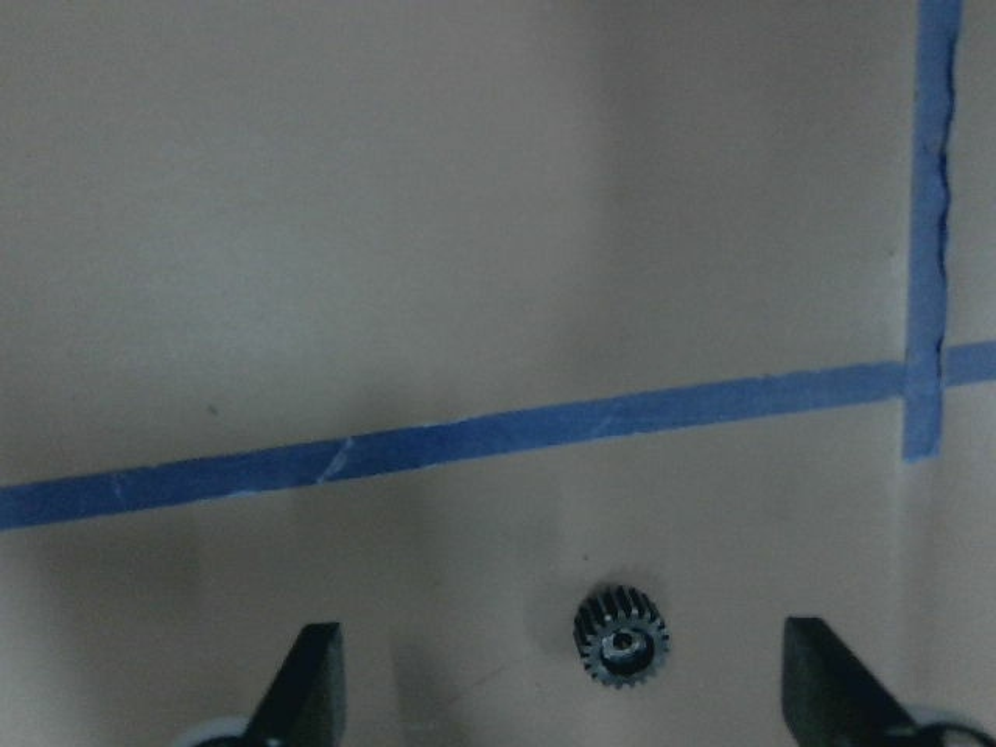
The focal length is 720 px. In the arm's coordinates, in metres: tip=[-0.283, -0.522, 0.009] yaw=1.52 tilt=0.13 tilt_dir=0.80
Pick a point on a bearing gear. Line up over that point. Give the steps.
Bearing gear: at (621, 637)
Spot straight below the gripper: (546, 597)
Offset right in the image ≈ 0.019 m
Offset up in the image ≈ -0.011 m
Image right, in the arm's axes = (cos(yaw), sin(yaw)) = (cos(1.52), sin(1.52)) = (0.051, 0.999)
Image up, in the arm's axes = (-sin(yaw), cos(yaw)) = (-0.999, 0.051)
Move = offset right · image right + offset up · image up = 0.019 · (0.051, 0.999) + (-0.011) · (-0.999, 0.051) = (0.012, 0.018) m
Goal = tip + move = (-0.283, -0.522) + (0.012, 0.018) = (-0.271, -0.504) m
Length of the move = √(0.012² + 0.018²) = 0.022 m
Lined up before moving (within 0.02 m)? 0.022 ≥ 0.02, so no
